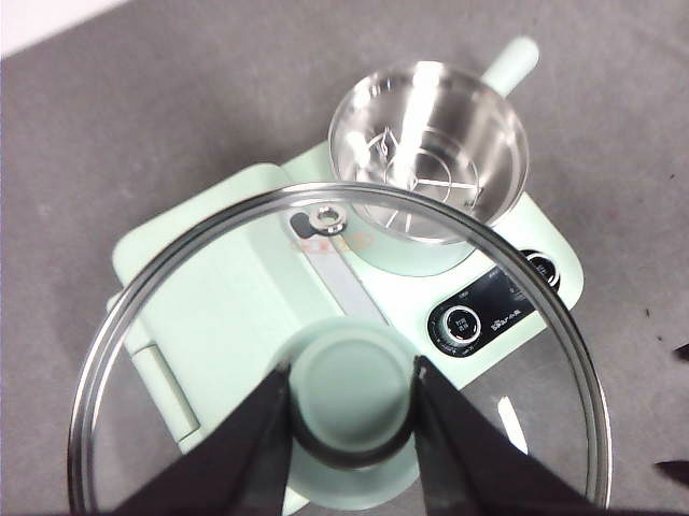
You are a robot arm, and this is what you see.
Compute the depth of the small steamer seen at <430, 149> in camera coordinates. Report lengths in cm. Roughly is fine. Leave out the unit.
44
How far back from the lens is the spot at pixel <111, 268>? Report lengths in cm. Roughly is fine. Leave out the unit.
49
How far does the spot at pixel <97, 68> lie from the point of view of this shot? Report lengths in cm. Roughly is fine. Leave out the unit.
56
